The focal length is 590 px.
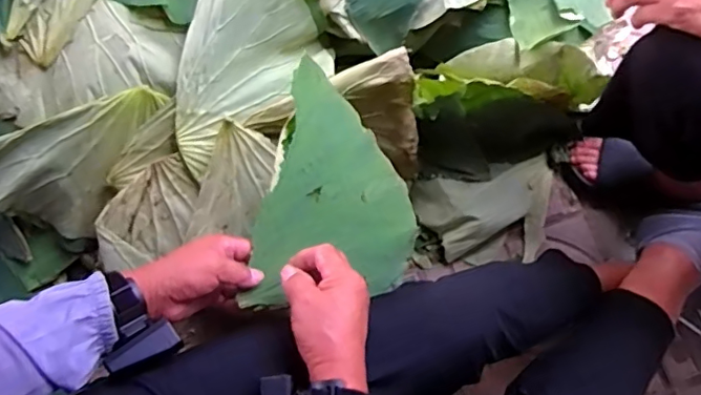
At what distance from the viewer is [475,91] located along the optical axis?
79.7cm

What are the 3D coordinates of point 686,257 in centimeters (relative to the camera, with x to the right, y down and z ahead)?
(45.1, 8.1, 78.6)

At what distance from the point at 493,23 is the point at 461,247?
1.173 ft

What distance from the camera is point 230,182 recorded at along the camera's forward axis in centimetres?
88.8

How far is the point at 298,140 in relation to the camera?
0.715 m

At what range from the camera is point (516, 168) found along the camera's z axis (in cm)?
100.3

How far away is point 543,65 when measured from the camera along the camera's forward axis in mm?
813

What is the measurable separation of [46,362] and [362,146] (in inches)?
17.53

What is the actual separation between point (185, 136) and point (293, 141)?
0.259 metres

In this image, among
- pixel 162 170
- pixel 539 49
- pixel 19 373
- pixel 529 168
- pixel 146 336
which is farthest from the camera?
pixel 529 168

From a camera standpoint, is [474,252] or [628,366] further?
[474,252]

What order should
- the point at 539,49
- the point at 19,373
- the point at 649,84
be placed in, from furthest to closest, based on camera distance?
the point at 539,49, the point at 649,84, the point at 19,373

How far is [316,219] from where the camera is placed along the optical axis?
0.717 m

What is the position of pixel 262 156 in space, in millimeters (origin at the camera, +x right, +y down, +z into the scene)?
(-135, -64, 904)

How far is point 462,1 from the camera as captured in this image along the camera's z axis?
2.823 ft

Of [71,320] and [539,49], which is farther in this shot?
[539,49]

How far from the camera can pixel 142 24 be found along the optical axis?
0.912 m

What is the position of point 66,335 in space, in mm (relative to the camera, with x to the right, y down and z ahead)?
(-255, 124, 527)

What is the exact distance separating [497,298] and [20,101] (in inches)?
29.43

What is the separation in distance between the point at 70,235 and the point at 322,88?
0.495 meters

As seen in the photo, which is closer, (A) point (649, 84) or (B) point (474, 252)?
(A) point (649, 84)

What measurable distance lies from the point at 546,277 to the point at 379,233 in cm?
22.6

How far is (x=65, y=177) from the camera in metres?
0.899
